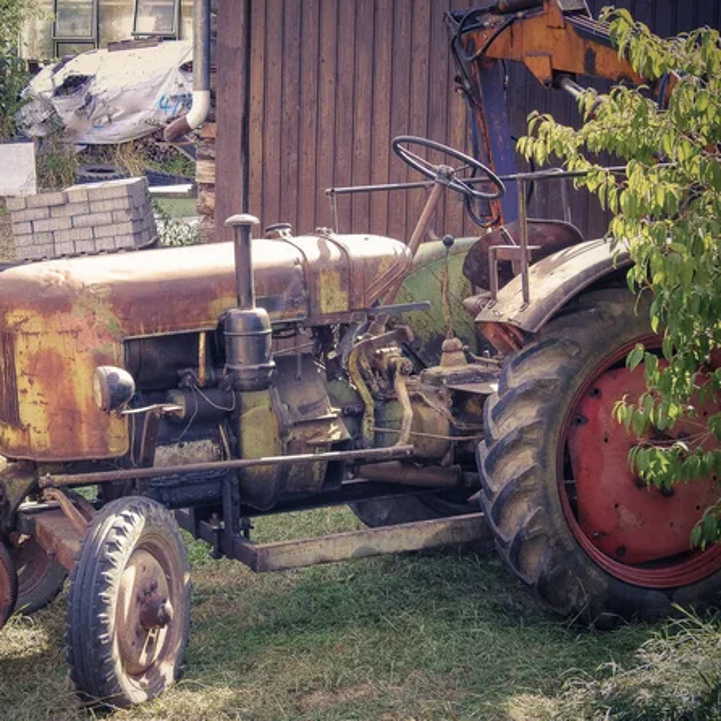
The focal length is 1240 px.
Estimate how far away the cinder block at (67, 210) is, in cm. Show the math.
Opposite edges: (50, 211), (89, 208)
Actual size ≈ 29.3 cm
Apparent size = √((89 - 50)² + (211 - 208)²) = 39 px
Depth = focal length × actual size / apparent size = 1240 × 29.3 / 39 = 931.6 cm
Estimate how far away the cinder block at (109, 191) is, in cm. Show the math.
Opposite edges: (84, 190), (130, 185)
Actual size ≈ 34.8 cm
Apparent size = √((130 - 84)² + (190 - 185)²) = 46 px
Depth = focal length × actual size / apparent size = 1240 × 34.8 / 46 = 938.1 cm
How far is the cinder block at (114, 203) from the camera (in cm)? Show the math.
Opposite edges: (89, 207), (133, 202)
Actual size ≈ 32.8 cm
Apparent size = √((133 - 89)² + (207 - 202)²) = 44 px
Depth = focal length × actual size / apparent size = 1240 × 32.8 / 44 = 924.4 cm
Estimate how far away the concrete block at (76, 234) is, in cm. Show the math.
Opposite edges: (54, 235), (92, 233)
Actual size ≈ 29.1 cm
Apparent size = √((92 - 54)² + (235 - 233)²) = 38 px
Depth = focal length × actual size / apparent size = 1240 × 29.1 / 38 = 949.6 cm
